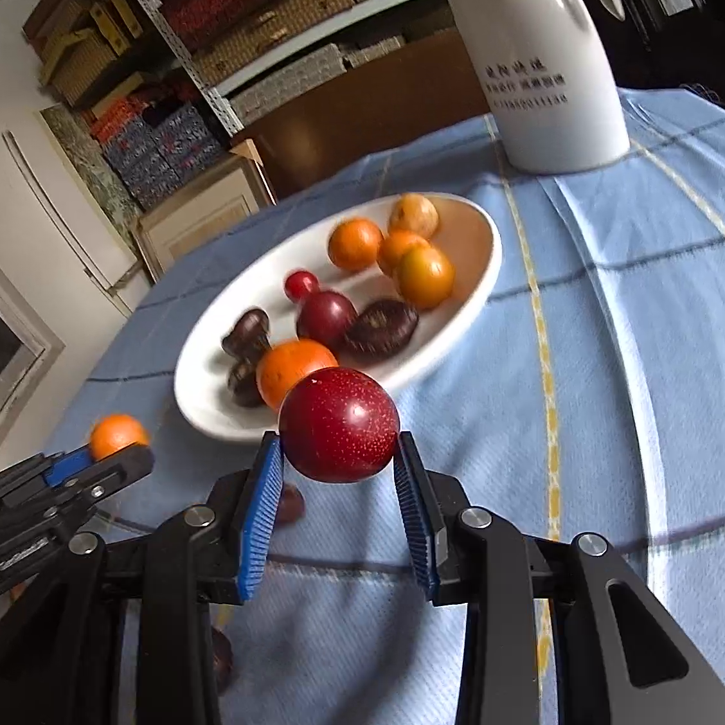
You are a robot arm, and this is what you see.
The small orange fruit @ column 424, row 274 and the white thermos jug @ column 535, row 48 sit about 232 mm from each other.
In terms of distance to the camera, between the dark fruit @ column 338, row 420 and the white plate @ column 466, row 234 the larger belongs to the white plate.
Edge to edge, the dark fruit @ column 338, row 420 spans 35 mm.
Side to side, the width of the small orange fruit @ column 424, row 274 is about 36 mm.
The range from the camera to the small orange fruit @ column 424, row 274 is 226 mm.
